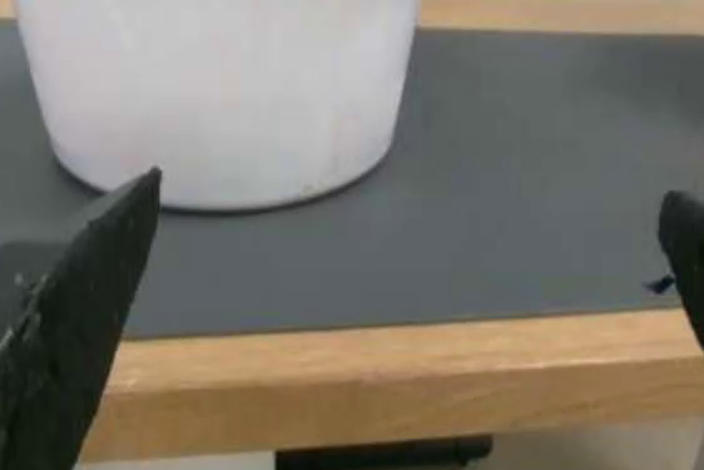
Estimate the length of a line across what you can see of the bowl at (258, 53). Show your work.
Real size ≈ 18.4 cm
Endpoints: (21, 39), (408, 62)
Apparent size = √((408 - 21)² + (62 - 39)²) = 388 px
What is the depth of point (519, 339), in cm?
23.3
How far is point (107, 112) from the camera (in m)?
0.27
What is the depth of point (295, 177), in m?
0.30
